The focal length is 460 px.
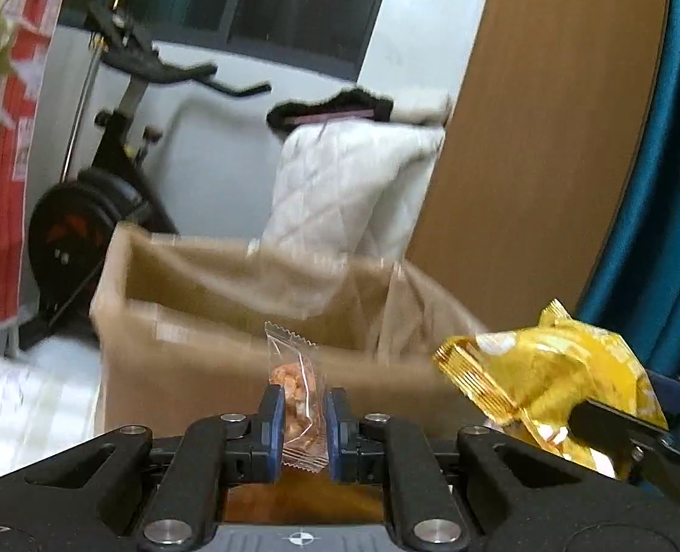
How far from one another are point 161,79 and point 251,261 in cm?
65.4

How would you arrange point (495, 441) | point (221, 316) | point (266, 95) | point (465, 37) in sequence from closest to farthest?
1. point (495, 441)
2. point (221, 316)
3. point (465, 37)
4. point (266, 95)

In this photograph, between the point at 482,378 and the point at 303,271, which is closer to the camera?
the point at 482,378

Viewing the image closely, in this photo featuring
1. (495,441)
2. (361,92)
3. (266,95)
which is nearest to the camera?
(495,441)

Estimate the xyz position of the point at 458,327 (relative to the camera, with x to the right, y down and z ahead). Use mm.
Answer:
(101, 43, 373)

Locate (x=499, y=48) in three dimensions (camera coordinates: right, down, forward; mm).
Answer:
(251, -351, 612)

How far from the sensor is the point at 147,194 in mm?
1146

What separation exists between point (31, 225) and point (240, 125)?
2.493 ft

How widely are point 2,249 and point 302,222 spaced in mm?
729

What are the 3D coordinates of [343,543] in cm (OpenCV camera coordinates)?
(0.1, 3.9, 5.8)

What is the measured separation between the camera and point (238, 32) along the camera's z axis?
1.414 m

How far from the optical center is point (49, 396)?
421 mm

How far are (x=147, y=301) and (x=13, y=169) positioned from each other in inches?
30.70

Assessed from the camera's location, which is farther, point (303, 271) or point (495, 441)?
point (303, 271)

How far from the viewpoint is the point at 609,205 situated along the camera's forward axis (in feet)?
2.099

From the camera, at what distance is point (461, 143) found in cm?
66.2

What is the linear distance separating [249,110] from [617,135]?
1.044 m

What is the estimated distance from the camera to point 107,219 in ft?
3.699

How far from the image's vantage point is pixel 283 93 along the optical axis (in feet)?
4.161

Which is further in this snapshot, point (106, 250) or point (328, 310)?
point (106, 250)

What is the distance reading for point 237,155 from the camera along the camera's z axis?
135.7cm

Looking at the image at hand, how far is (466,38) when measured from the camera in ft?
3.726

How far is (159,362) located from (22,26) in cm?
94.6
